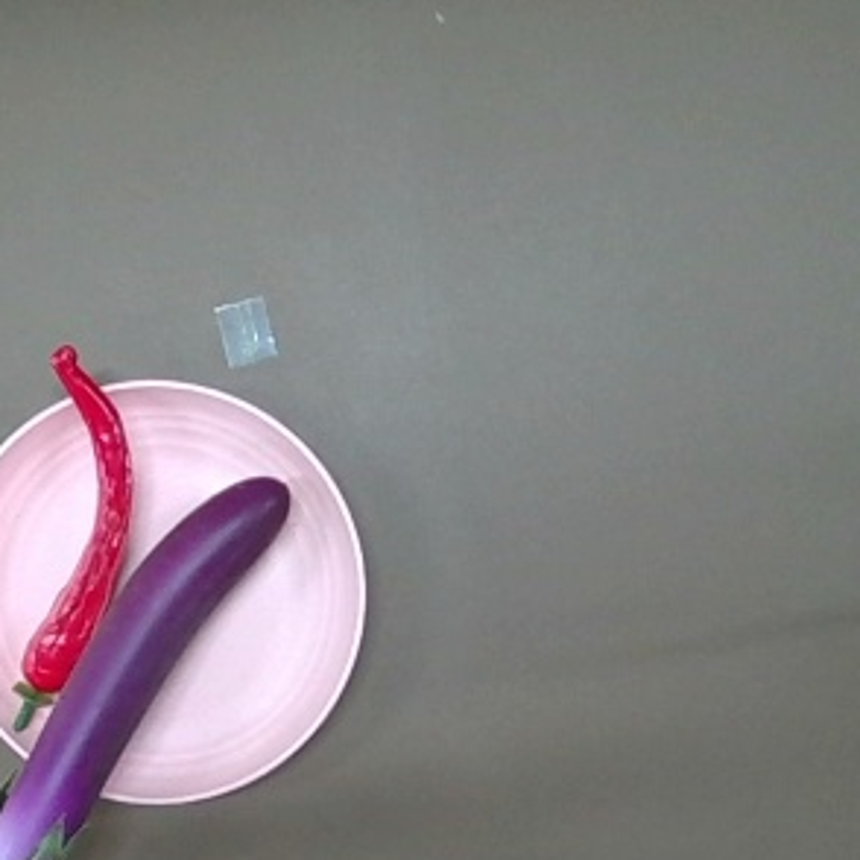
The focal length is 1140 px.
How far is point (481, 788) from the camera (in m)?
0.547
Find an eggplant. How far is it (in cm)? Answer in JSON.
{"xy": [209, 551], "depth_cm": 51.1}
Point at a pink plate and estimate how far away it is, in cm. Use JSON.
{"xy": [253, 688], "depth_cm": 53.8}
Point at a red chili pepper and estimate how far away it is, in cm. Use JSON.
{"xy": [59, 645], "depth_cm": 53.0}
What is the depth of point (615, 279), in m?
0.532
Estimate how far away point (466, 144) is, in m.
0.533
